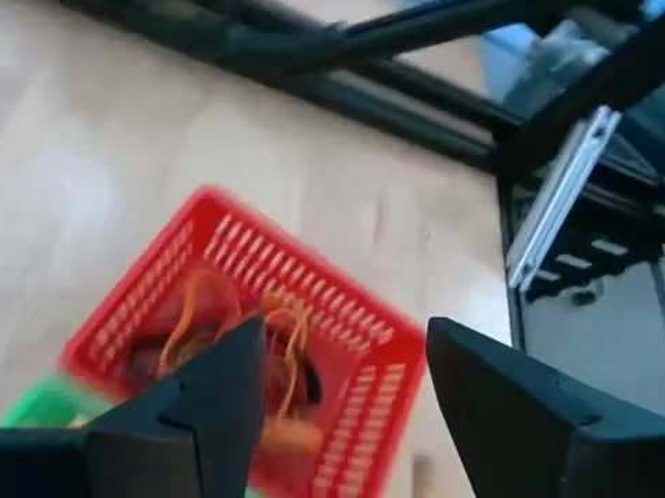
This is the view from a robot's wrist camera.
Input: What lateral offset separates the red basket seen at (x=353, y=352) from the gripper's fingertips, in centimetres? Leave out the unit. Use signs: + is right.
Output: 1.6
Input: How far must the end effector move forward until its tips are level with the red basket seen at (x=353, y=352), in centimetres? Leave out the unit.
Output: 12.6
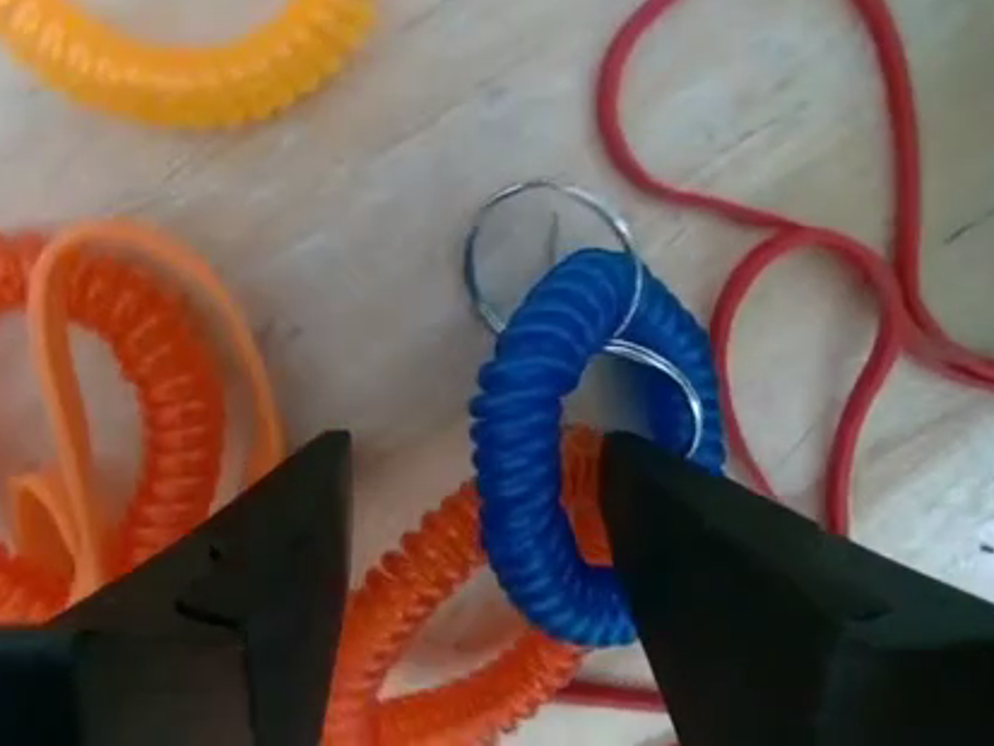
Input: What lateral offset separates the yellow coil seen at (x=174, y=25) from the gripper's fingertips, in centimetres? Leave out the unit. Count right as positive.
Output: -3.9
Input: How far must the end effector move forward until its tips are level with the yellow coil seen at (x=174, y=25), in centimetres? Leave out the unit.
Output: 0.5
